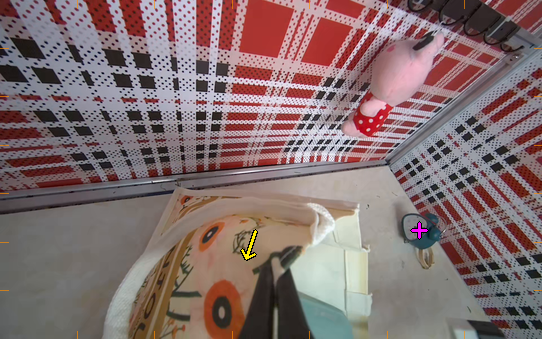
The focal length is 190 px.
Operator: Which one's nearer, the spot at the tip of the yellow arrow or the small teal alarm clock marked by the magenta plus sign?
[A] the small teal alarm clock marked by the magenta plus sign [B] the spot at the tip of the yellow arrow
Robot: [B]
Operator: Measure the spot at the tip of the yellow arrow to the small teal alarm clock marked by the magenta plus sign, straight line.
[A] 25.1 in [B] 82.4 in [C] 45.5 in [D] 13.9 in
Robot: [A]
